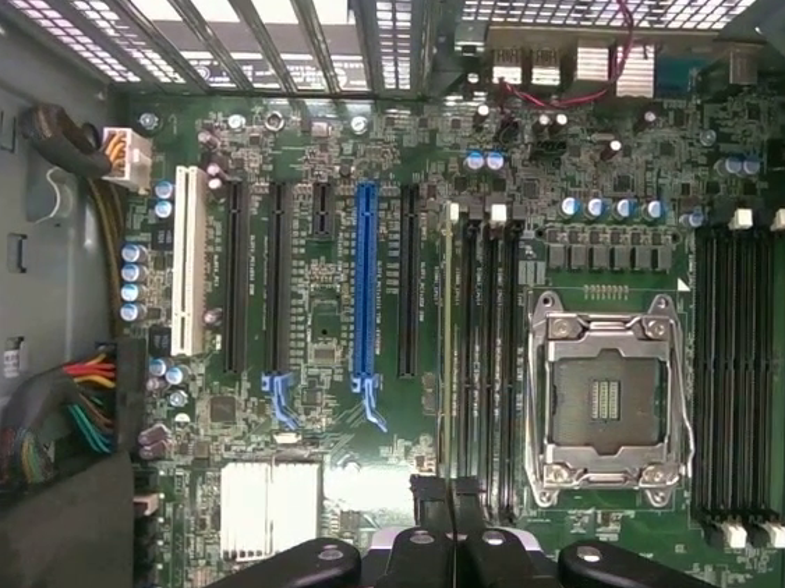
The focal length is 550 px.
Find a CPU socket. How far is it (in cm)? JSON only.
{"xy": [605, 410], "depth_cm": 26.2}
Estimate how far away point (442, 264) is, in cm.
26.1
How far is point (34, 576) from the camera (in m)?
0.174
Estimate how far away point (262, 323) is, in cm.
26.1
